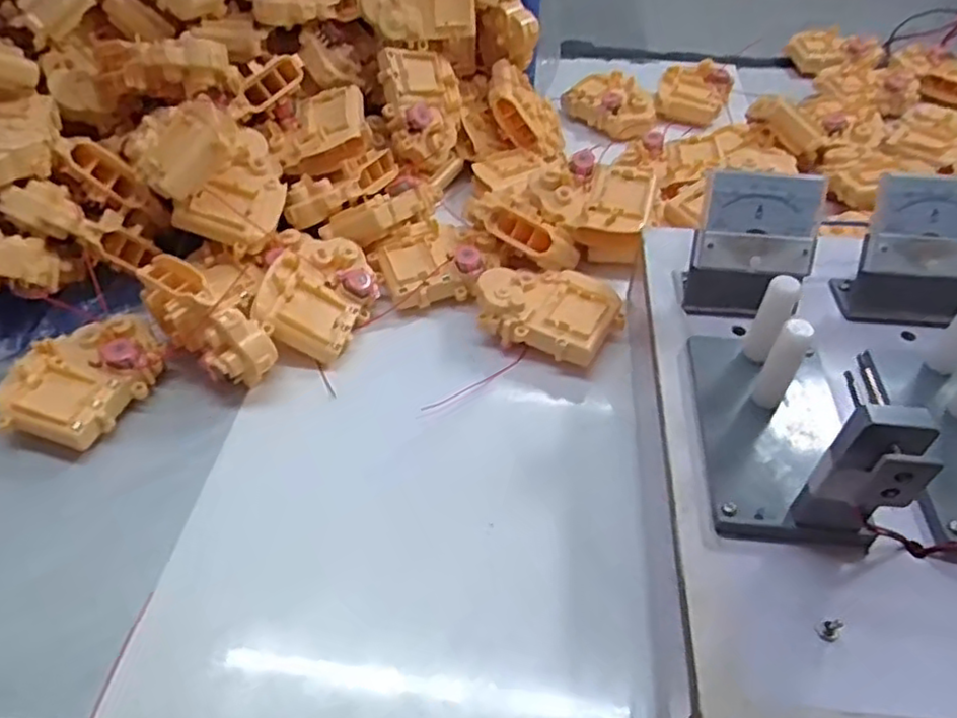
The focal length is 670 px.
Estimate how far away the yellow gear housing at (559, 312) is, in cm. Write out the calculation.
Edge pixels: (477, 284), (622, 324)
Actual size ≈ 10.7 cm
Apparent size = √((622 − 477)² + (324 − 284)²) = 150 px
Distance from the camera = focal length × actual size ÷ apparent size = 670 × 10.7 ÷ 150 = 47.8 cm
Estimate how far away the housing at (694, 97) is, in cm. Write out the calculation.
Edge pixels: (656, 92), (730, 92)
Actual size ≈ 8.0 cm
Apparent size = 730 − 656 = 74 px
Distance from the camera = focal length × actual size ÷ apparent size = 670 × 8.0 ÷ 74 = 72.4 cm
